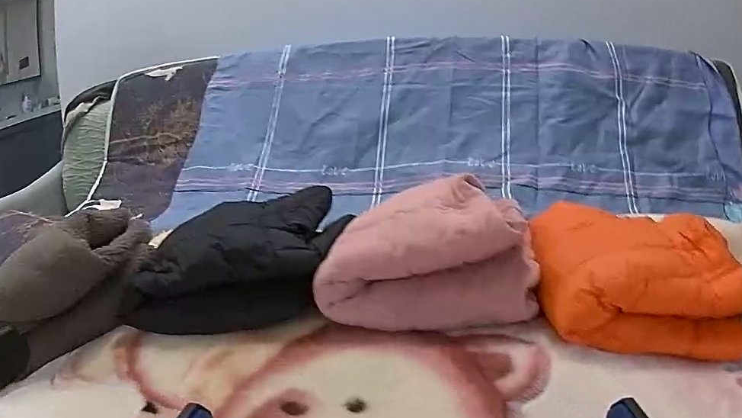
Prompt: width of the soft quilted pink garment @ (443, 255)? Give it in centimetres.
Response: 22.8

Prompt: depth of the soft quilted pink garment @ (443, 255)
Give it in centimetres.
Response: 47.8

